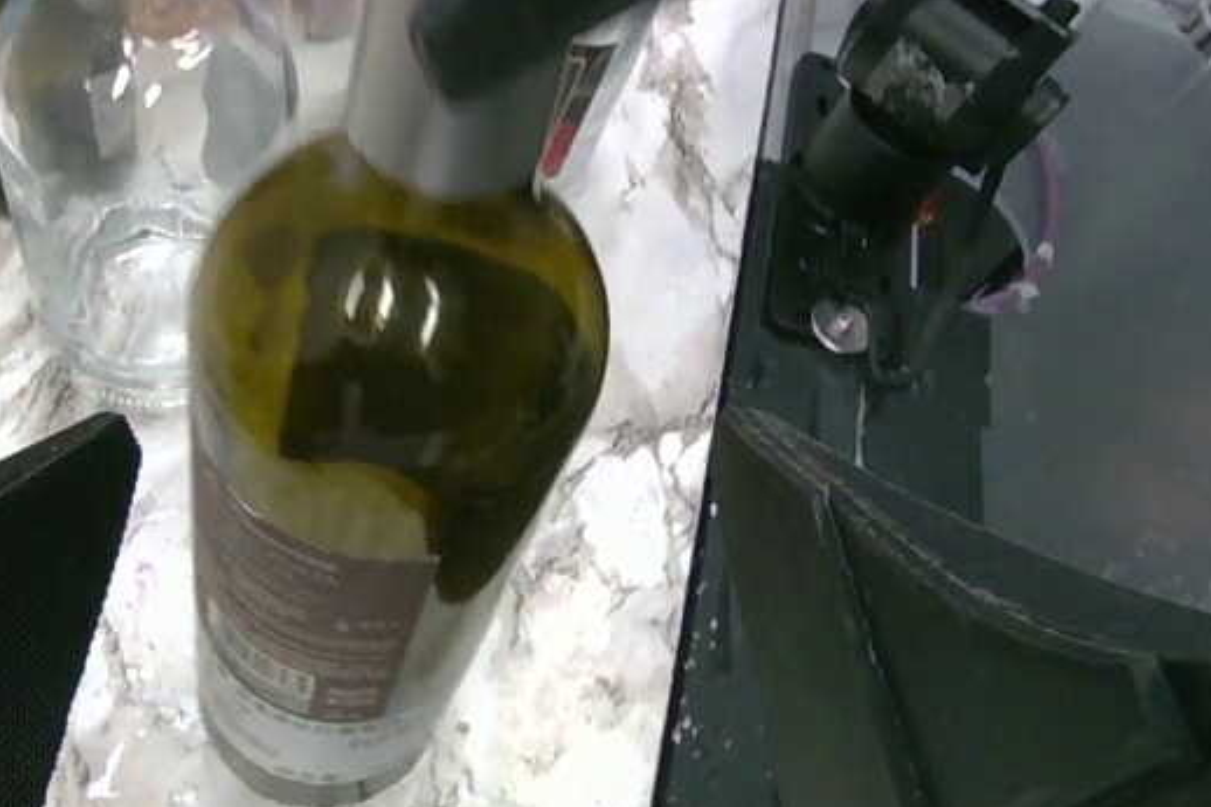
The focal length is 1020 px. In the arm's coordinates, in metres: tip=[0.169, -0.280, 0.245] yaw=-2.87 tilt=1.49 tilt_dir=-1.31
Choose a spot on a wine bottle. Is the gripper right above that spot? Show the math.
Wine bottle: at (396, 352)
Going straight down, the gripper lands at: (420, 435)
Offset right in the picture ≈ -0.006 m
Offset up in the picture ≈ 0.006 m
Picture right, in the arm's axes = (cos(yaw), sin(yaw)) = (cos(-2.87), sin(-2.87)) = (-0.963, -0.268)
Picture up, in the arm's axes = (-sin(yaw), cos(yaw)) = (0.268, -0.963)
Move = offset right · picture right + offset up · picture up = -0.006 · (-0.963, -0.268) + 0.006 · (0.268, -0.963) = (0.007, -0.004) m
Target = tip + move = (0.169, -0.280) + (0.007, -0.004) = (0.176, -0.284) m
Distance to move = √(0.007² + (-0.004)²) = 0.008 m
Lined up (within 0.02 m)? 0.008 < 0.02, so yes
